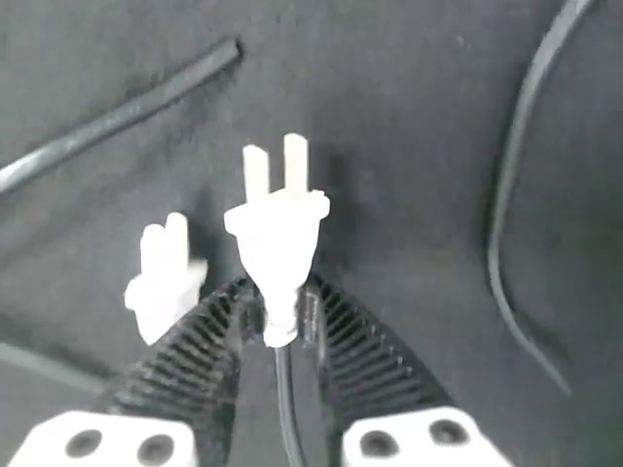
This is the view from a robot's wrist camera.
How far off is point (526,149) from whoever took this picture?
~0.118 m
Can you estimate how far point (33,195) is from point (526,149)?
~0.139 m
So how far away from us is point (46,78) in this picture?
~0.116 m
Depth to point (33,195), please.
~0.130 m
Does point (186,133) lie farther from the camera than point (556,352)?
No
What's the camera's distance to point (78,128)?
~0.121 m
Point (395,82) is how far from the camera?
~0.113 m
